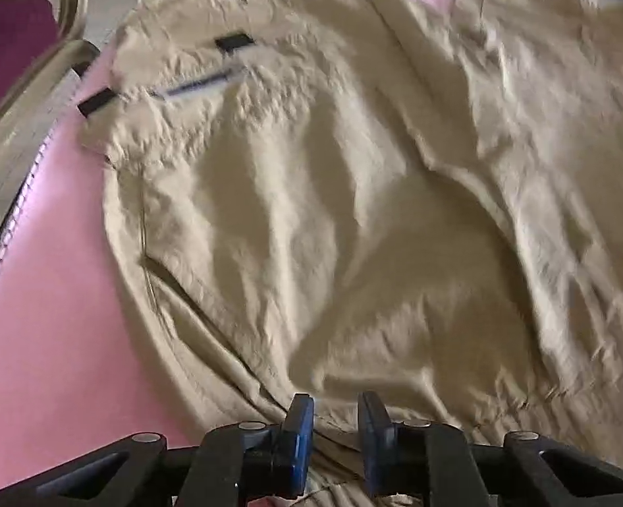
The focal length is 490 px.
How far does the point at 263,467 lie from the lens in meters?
0.087

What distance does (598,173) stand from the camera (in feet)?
0.856

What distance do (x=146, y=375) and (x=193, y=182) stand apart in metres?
0.101

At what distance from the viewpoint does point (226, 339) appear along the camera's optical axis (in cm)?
18.5

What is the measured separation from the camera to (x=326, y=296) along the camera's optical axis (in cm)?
19.8

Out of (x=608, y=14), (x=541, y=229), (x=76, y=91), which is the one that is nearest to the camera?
(x=541, y=229)

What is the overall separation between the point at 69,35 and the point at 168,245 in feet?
0.863

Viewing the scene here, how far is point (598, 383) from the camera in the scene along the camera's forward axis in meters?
0.175

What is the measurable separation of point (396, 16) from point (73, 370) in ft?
1.110

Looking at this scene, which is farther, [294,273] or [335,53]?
[335,53]

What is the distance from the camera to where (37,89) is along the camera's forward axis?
0.300m

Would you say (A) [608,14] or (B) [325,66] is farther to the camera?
(A) [608,14]

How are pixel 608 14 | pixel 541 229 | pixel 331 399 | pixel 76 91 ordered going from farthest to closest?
pixel 608 14, pixel 76 91, pixel 541 229, pixel 331 399

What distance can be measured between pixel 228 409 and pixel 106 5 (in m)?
1.534

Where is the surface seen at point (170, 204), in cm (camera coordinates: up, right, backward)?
(2.4, -6.8, -22.7)

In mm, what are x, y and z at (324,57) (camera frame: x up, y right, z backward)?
(135, 8, -319)

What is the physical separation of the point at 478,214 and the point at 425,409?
0.333 ft

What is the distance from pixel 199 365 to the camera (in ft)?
0.584

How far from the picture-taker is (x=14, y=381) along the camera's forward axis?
0.551 feet

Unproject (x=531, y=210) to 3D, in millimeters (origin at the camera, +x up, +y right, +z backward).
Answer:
(23, 112, -233)

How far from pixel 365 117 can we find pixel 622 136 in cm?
18.8

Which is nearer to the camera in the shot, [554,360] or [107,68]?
[554,360]

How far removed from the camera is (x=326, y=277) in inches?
8.02
